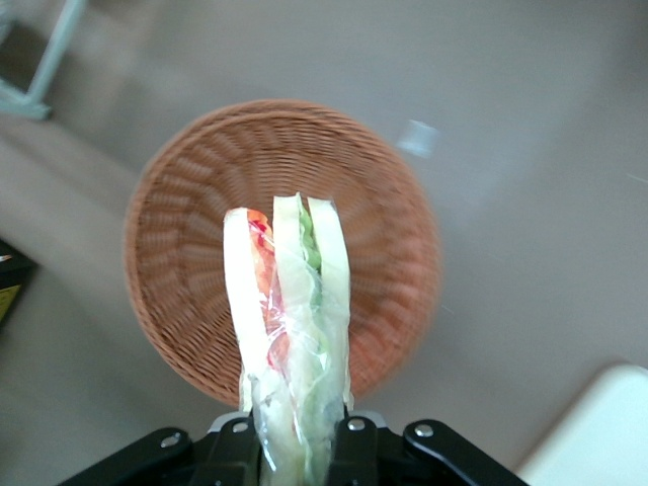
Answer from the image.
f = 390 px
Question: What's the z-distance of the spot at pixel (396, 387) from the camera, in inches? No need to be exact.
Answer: 17 inches.

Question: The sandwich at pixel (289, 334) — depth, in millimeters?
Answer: 127 millimeters.

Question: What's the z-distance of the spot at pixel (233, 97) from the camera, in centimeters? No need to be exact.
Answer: 40 centimeters.

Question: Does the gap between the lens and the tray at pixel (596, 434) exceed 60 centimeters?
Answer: Nope.

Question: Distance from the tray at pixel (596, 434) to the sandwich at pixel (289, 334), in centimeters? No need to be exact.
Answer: 45 centimeters.

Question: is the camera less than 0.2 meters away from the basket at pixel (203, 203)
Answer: Nope.

